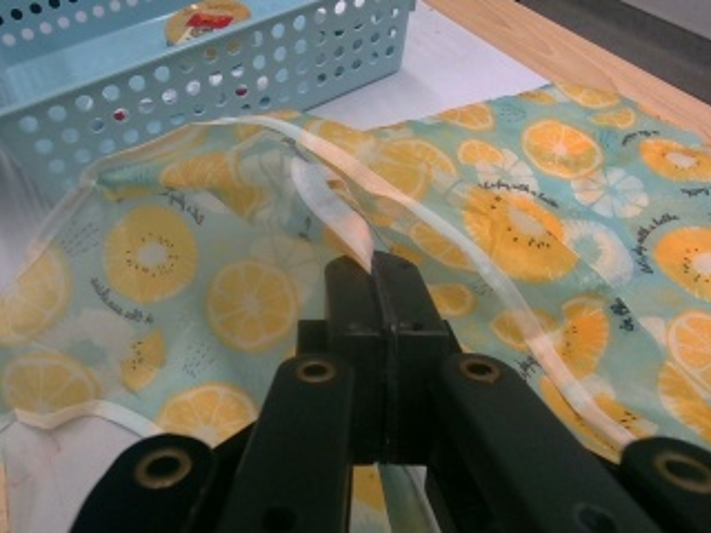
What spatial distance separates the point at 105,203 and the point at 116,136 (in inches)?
3.99

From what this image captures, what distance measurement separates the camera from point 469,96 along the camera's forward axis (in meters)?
0.361

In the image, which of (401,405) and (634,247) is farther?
(634,247)

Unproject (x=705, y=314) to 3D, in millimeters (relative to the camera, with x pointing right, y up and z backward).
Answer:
(177, -24, -255)

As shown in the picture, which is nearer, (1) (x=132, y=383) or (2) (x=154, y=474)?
(2) (x=154, y=474)

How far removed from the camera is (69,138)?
0.258 meters

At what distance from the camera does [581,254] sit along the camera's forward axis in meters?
0.275

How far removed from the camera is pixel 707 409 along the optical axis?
0.224 metres

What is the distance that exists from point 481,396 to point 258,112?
29.6 cm

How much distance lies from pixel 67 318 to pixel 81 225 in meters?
0.044

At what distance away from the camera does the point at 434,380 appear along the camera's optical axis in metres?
0.075

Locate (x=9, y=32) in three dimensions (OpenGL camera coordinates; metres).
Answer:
(-0.278, 0.189, -0.367)

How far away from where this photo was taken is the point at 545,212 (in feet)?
0.958

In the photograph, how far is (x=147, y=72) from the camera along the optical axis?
256 millimetres

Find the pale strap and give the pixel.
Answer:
[343,223]

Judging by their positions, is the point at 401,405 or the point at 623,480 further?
the point at 401,405

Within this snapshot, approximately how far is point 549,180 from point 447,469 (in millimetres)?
268

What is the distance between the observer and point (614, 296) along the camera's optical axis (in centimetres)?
24.8
